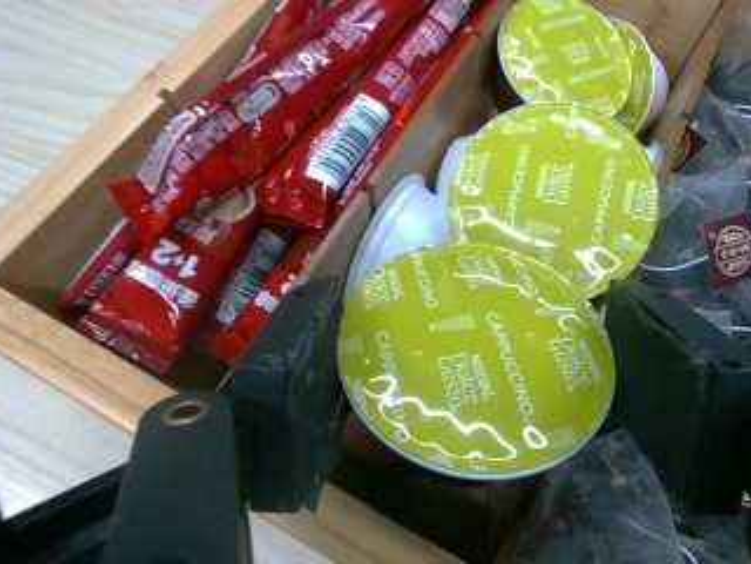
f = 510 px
To grasp the glossy yellow-green foil lid seen at <477, 365>, the gripper must open about 2 inches.
The glossy yellow-green foil lid seen at <477, 365> has a depth from the camera of 3 inches.
